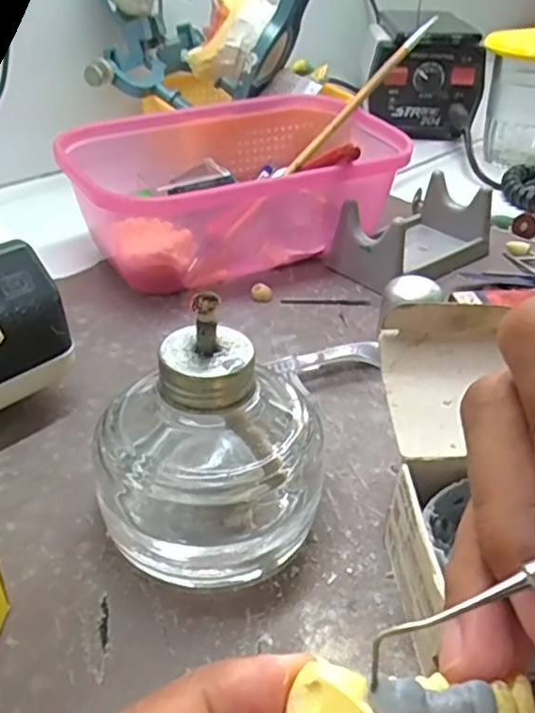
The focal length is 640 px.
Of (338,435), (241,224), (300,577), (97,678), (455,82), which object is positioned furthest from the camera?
(455,82)

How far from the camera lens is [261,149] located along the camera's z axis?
447 mm

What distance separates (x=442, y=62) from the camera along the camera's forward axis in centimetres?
57.2

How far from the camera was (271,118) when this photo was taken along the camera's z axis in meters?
0.437

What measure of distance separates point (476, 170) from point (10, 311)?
1.356ft

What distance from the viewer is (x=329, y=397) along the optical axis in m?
0.282

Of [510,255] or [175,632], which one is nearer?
[175,632]

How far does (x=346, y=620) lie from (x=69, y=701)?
8.2cm

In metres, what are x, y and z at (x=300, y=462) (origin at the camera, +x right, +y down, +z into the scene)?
(0.010, 0.033, 0.199)

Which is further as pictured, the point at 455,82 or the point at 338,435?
the point at 455,82

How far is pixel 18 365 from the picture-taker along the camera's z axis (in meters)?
0.238

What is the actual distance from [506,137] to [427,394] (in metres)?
0.428

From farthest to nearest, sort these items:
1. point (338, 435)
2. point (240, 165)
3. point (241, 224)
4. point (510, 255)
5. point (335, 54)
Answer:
point (335, 54)
point (240, 165)
point (510, 255)
point (241, 224)
point (338, 435)

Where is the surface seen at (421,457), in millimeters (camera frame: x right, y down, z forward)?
(48, 32, 200)

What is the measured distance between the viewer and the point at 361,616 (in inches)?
7.66

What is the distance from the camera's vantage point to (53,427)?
0.857 ft

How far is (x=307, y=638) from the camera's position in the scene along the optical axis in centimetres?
18.8

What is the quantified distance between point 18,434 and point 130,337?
76mm

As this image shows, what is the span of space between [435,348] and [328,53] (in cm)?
62.8

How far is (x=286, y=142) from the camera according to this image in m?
0.450

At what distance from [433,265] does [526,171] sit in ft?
0.610

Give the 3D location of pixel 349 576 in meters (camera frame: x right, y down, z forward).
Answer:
(0.026, 0.071, 0.206)

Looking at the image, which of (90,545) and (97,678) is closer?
(97,678)
